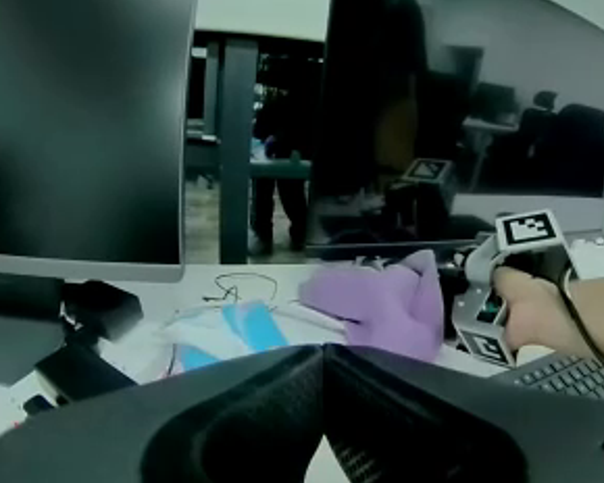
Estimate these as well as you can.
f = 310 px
camera to pixel (x=159, y=317) distance pls
I need it in metres. Approximately 0.410 meters
From the camera's point of view, is pixel (x=111, y=309) or pixel (x=80, y=26) farther away? Pixel (x=111, y=309)
Tell me the distance between the camera and pixel (x=477, y=232). I need it in metres. Approximately 0.430 meters
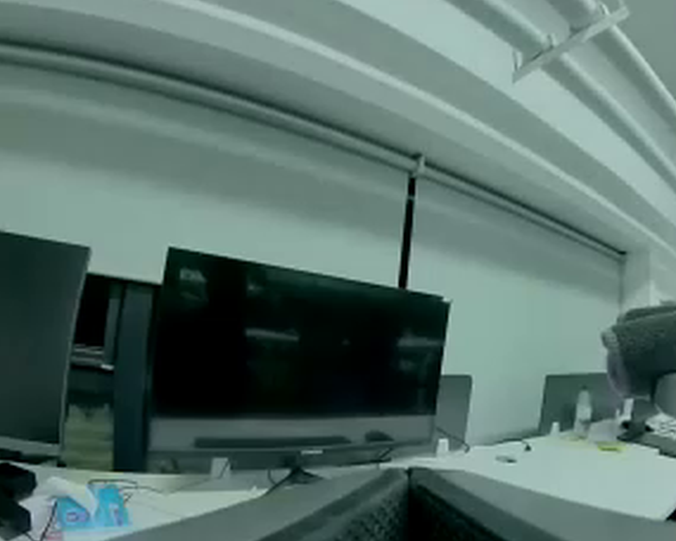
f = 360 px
camera to pixel (x=105, y=452) distance pls
I need it in metres. Approximately 0.945 meters
From the camera's point of view, is pixel (x=157, y=504) or pixel (x=439, y=454) farther away? Pixel (x=439, y=454)
Tell me the distance between the camera and pixel (x=397, y=366). I need it in metres. Approximately 0.817 meters
